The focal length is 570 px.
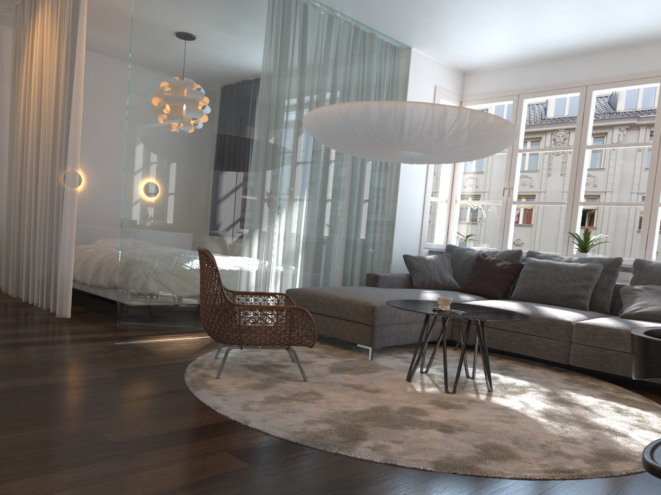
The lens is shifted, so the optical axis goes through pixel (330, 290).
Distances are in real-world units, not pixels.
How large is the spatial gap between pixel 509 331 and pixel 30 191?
13.8 feet

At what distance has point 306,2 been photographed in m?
4.67

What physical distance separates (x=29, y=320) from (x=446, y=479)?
3729mm

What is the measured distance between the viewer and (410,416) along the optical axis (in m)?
2.76

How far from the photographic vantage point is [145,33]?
3.76 metres

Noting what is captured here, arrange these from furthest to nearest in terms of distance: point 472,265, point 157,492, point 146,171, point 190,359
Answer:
point 472,265 > point 146,171 > point 190,359 > point 157,492

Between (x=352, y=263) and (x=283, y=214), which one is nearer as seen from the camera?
(x=283, y=214)

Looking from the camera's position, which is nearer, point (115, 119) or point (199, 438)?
point (199, 438)

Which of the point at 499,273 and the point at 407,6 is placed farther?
the point at 499,273

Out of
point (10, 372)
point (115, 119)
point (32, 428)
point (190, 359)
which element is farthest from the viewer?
point (115, 119)

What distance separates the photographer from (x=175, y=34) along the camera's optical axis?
12.8 feet

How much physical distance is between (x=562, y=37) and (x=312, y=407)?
4.24 metres

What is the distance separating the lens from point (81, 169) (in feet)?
22.2

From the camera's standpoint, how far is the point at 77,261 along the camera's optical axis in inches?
203

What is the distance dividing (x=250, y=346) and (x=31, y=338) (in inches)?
66.9

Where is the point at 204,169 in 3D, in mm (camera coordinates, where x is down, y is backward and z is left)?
(-887, -4196, 923)

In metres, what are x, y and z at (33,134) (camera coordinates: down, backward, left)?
(-1.36, -4.98, 2.59)

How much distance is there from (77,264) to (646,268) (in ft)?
15.7

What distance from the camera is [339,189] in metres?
5.20

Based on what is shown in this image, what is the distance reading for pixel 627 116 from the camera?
55.7 meters

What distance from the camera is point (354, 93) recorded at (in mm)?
5180

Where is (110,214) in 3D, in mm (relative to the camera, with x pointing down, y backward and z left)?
(-944, -7073, 2732)

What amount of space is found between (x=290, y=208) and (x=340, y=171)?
68 centimetres
